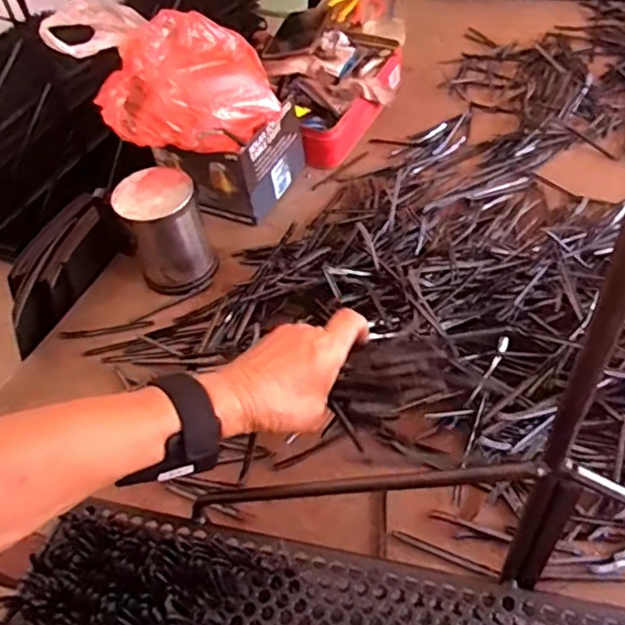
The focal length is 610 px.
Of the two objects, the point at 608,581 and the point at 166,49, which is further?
the point at 166,49

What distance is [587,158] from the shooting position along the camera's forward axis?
739mm

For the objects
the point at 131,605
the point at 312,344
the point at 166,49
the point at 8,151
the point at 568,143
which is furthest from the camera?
the point at 8,151

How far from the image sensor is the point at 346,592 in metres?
0.379

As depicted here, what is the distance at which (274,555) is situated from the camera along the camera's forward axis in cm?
39.9

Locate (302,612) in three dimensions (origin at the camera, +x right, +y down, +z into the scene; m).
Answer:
(-0.005, 0.180, 0.374)

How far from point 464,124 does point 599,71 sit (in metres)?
0.228

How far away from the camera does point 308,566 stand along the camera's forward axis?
393 millimetres

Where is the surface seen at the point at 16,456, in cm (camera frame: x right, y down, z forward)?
(-14.2, 6.9, 30.7)

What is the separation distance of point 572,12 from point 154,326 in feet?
2.760

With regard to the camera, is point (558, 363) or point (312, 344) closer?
point (312, 344)

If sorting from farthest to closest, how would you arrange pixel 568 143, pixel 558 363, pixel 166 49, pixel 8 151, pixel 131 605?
pixel 8 151, pixel 568 143, pixel 166 49, pixel 558 363, pixel 131 605

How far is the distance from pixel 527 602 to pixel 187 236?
0.459m

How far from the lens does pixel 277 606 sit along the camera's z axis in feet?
1.239

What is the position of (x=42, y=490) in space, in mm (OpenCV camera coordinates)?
(-134, 88, 317)

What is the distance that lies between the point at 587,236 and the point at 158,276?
0.468m

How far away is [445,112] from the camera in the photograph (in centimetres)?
84.0

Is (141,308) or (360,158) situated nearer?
(141,308)

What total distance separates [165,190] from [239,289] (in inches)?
4.97

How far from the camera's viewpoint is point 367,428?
1.755 ft

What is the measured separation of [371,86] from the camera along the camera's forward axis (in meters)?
0.801

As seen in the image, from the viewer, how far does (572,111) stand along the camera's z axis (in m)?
0.786

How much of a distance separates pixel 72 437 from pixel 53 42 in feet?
1.398
